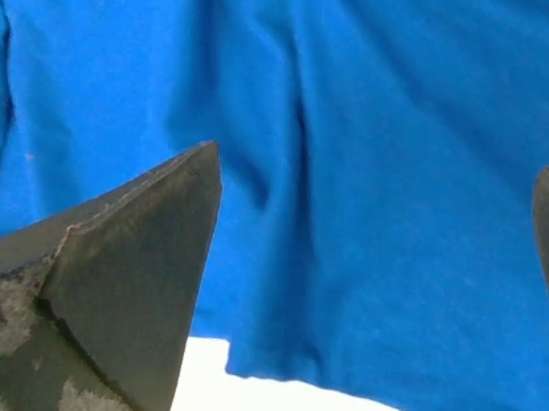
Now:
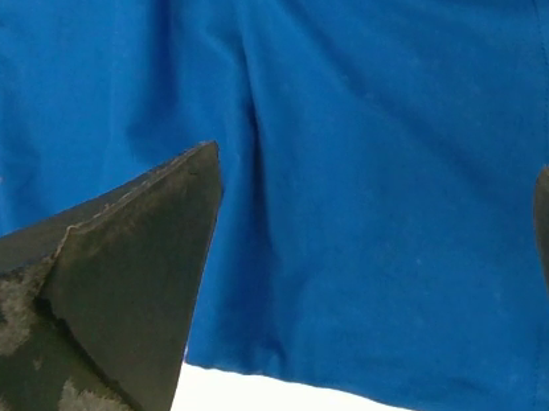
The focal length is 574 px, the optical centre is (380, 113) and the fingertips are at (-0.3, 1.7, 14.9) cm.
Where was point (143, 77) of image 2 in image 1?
[184, 62]
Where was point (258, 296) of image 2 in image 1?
[298, 303]
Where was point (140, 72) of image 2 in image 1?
[182, 56]
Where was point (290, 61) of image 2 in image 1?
[343, 59]
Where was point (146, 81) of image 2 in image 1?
[187, 66]
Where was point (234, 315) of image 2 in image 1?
[277, 325]
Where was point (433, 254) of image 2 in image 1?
[483, 273]
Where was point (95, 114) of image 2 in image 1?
[131, 95]
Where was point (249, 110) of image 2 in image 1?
[297, 108]
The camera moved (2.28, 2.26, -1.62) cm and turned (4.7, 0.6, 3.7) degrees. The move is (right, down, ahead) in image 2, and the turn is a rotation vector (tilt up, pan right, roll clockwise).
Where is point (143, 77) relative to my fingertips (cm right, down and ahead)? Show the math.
Same point in image 1: (184, 62)
Lens distortion: small
Corrected for the turn = (184, 62) rotated by (-4.7, -0.6, -3.7) degrees = (176, 122)
Shift in y = 122 - 77 = 45 px
Pixels from centre = 122 - 113 = 9 px
Depth = (focal length · move down - pixels from centre · move ahead) / shift = (574 · 2.26 - 9 · (-1.62)) / 45 = (1297.24 - (-14.58)) / 45 = 1311.82 / 45 = 29.2 cm
Right of the camera = (x - centre x) · depth / focal length = (143 - 380) · 29.2 / 574 = -12.1 cm
Down from the camera = (y - centre y) · depth / focal length = (77 - 113) · 29.2 / 574 = -1.8 cm
Offset = (right, down, depth) - fingertips = (-12.1, -1.8, 29.2) - (-0.3, 1.7, 14.9) = (-11.8, -3.5, 14.3) cm
Between the fingers? no
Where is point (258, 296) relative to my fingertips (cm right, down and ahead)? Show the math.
Same point in image 1: (298, 303)
Lens distortion: small
Corrected for the turn = (298, 303) rotated by (-4.7, -0.6, -3.7) degrees = (304, 362)
Shift in y = 362 - 296 = 66 px
Pixels from centre = 362 - 113 = 249 px
Depth = (focal length · move down - pixels from centre · move ahead) / shift = (574 · 2.26 - 249 · (-1.62)) / 66 = (1297.24 - (-403.38)) / 66 = 1700.62 / 66 = 25.8 cm
Right of the camera = (x - centre x) · depth / focal length = (258 - 380) · 25.8 / 574 = -5.5 cm
Down from the camera = (y - centre y) · depth / focal length = (296 - 113) · 25.8 / 574 = 8.2 cm
Offset = (right, down, depth) - fingertips = (-5.5, 8.2, 25.8) - (-0.3, 1.7, 14.9) = (-5.2, 6.5, 10.9) cm
Between the fingers? no
